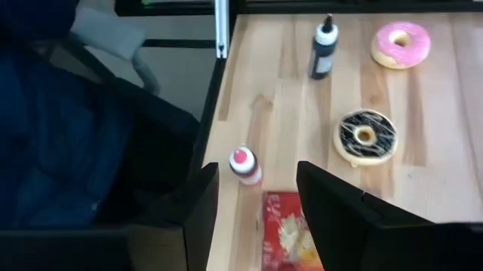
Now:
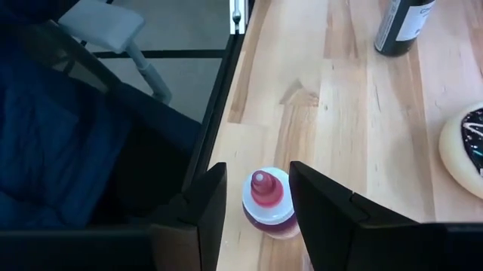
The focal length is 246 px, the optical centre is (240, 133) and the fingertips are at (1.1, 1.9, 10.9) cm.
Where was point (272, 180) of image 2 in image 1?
[244, 152]
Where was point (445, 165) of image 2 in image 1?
[334, 145]
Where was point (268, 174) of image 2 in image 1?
[242, 151]
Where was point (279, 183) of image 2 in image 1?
[248, 153]
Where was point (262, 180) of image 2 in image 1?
[239, 152]
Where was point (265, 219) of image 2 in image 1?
[241, 169]
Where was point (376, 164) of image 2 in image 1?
[302, 145]
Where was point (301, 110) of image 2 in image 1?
[262, 113]
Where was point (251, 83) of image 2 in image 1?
[232, 94]
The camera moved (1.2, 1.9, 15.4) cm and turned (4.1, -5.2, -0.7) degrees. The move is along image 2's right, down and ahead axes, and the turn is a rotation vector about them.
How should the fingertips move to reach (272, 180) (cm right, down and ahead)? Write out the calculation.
Match in image 1: (244, 152)
Lens distortion: small
Without the rotation = (244, 152) rotated by (-4.1, 5.2, 0.7) degrees = (266, 170)
Shift in y = 170 - 180 = -10 px
Pixels from centre = 170 - 133 = 37 px
Depth = (focal length × move down - pixels from centre × move ahead) / shift = (246 × 1.9 - 37 × 15.4) / (-10) = (467.4 - 569.8) / (-10) = -102.4 / (-10) = 10.2 cm
Right of the camera = (x - centre x) × depth / focal length = (272 - 240) × 10.2 / 246 = 1.3 cm
Down from the camera = (y - centre y) × depth / focal length = (180 - 133) × 10.2 / 246 = 1.9 cm
Offset = (right, down, depth) - fingertips = (1.3, 1.9, 10.2) - (1.1, 1.9, 10.9) = (0.2, 0.0, -0.7) cm
Is that point where the fingertips would close? yes
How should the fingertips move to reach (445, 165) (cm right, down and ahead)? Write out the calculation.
Match in image 1: (334, 145)
Lens distortion: small
Without the rotation = (334, 145) rotated by (-4.1, 5.2, 0.7) degrees = (361, 165)
Shift in x = 361 - 445 = -84 px
Pixels from centre = 361 - 240 = 121 px
Depth = (focal length × move right - pixels from centre × move ahead) / shift = (246 × 1.2 - 121 × 15.4) / (-84) = (295.2 - 1863.4) / (-84) = -1568.2 / (-84) = 18.7 cm
Right of the camera ≈ 15.8 cm
Down from the camera ≈ 2.4 cm
Offset = (right, down, depth) - fingertips = (15.8, 2.4, 18.7) - (1.1, 1.9, 10.9) = (14.7, 0.5, 7.8) cm
Is that point where the fingertips would close? no
